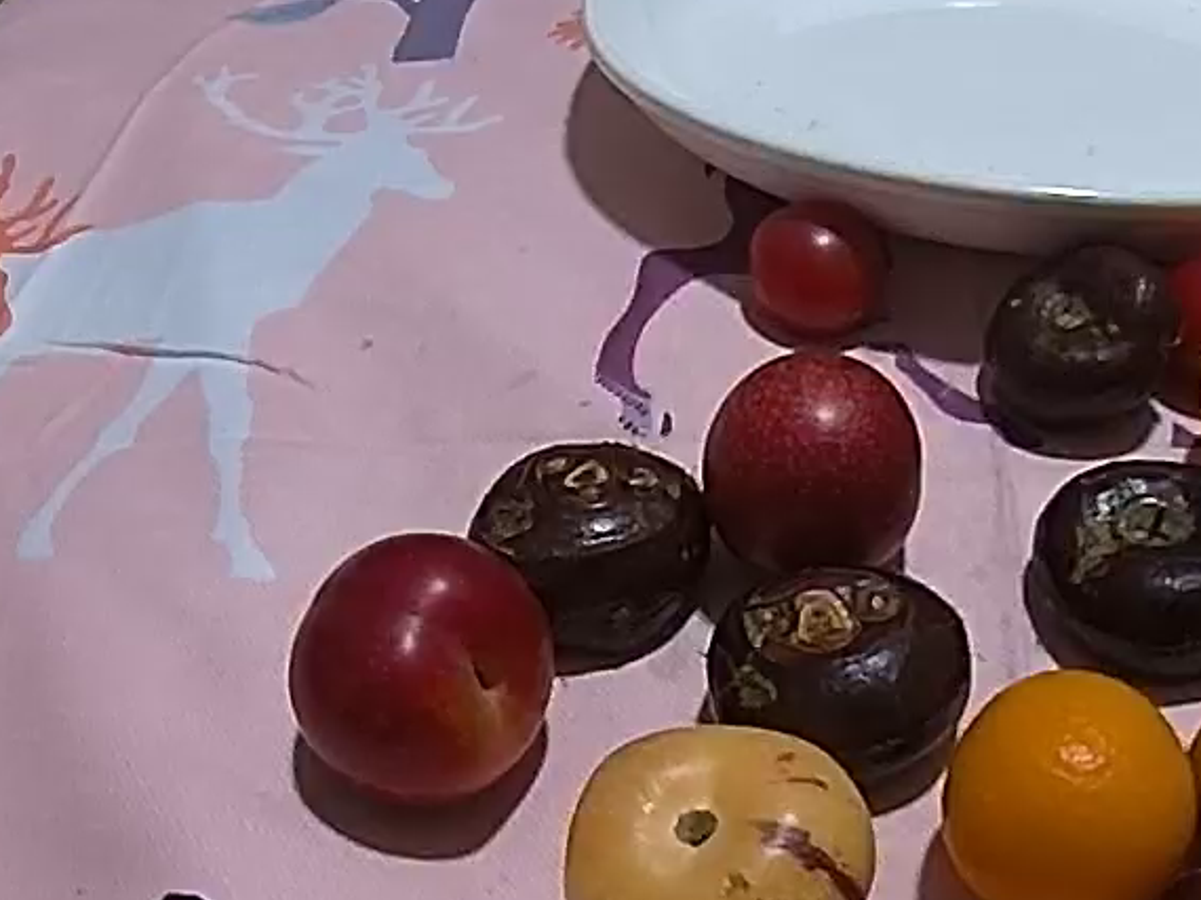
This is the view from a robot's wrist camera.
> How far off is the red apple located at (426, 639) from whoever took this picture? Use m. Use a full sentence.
Looking through the camera, the red apple located at (426, 639) is about 0.182 meters away.
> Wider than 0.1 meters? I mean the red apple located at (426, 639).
no
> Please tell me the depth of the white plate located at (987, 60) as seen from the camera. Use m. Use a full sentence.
The estimated depth of the white plate located at (987, 60) from the camera is 0.370 meters.
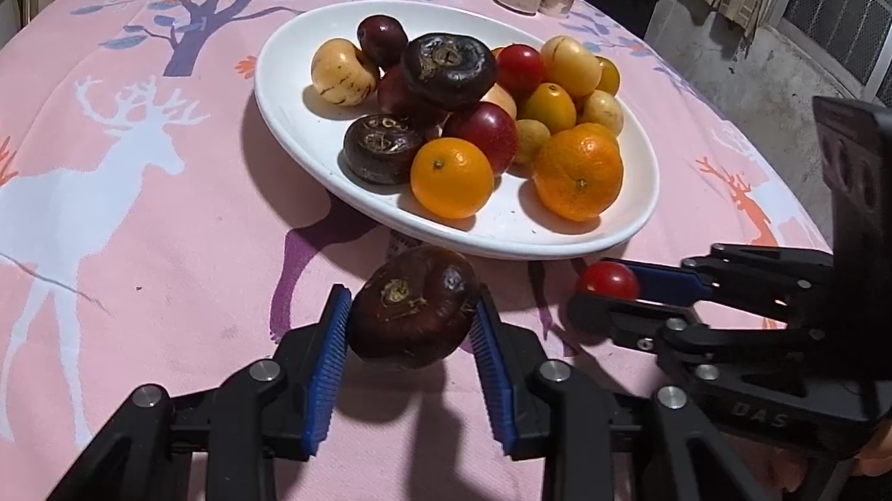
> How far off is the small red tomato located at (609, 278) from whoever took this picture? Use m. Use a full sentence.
Looking through the camera, the small red tomato located at (609, 278) is about 0.150 meters away.
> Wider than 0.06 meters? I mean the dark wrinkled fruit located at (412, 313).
no
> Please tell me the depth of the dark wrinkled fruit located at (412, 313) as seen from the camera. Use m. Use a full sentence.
The estimated depth of the dark wrinkled fruit located at (412, 313) from the camera is 0.099 meters.
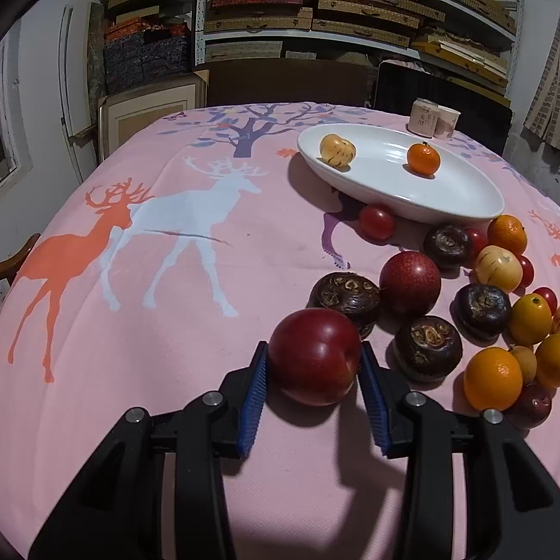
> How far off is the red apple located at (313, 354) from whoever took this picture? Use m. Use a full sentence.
Looking through the camera, the red apple located at (313, 354) is about 0.095 meters away.
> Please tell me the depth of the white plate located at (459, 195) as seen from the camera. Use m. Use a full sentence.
The estimated depth of the white plate located at (459, 195) from the camera is 0.286 meters.
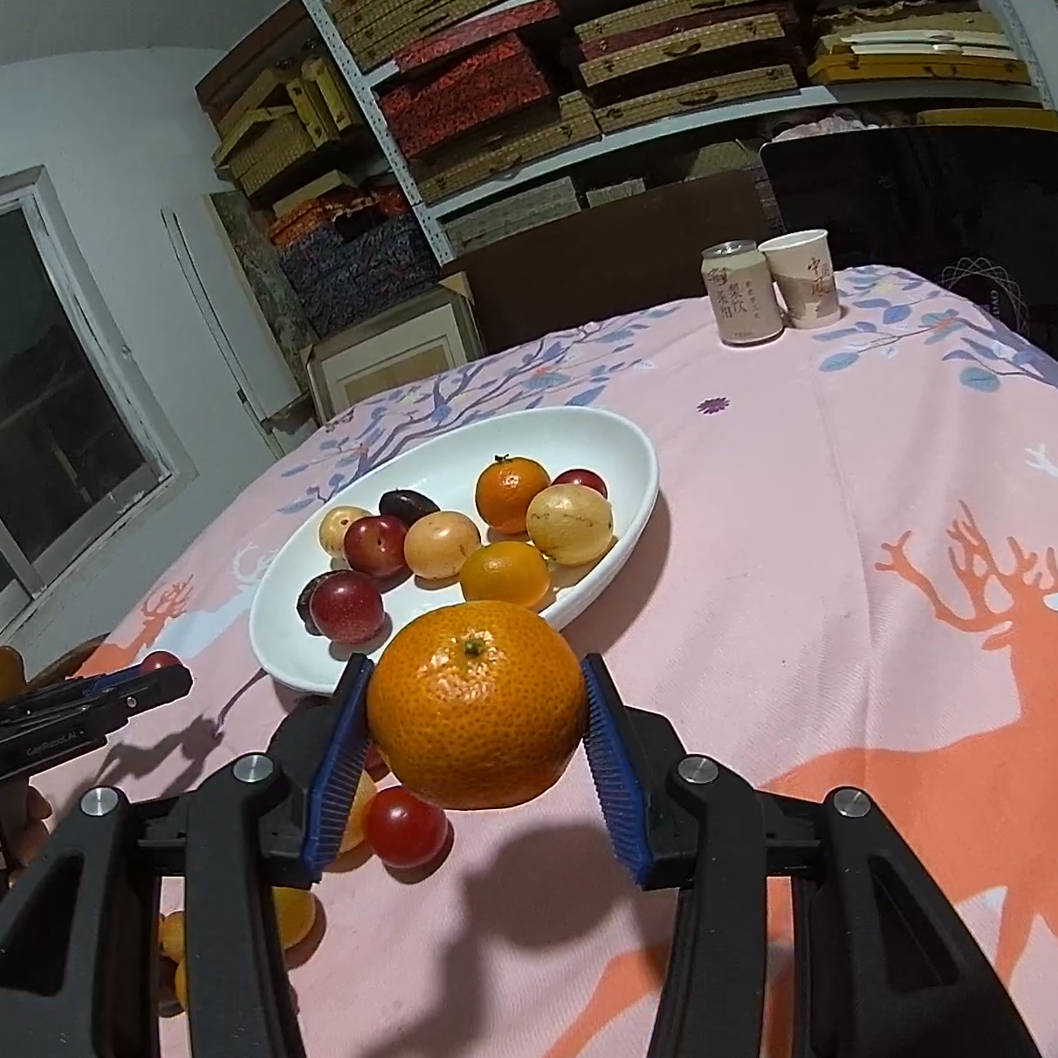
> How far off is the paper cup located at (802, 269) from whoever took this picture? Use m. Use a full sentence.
Looking through the camera, the paper cup located at (802, 269) is about 0.372 meters away.
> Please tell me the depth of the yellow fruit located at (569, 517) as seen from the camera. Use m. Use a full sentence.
The estimated depth of the yellow fruit located at (569, 517) from the camera is 0.239 meters.
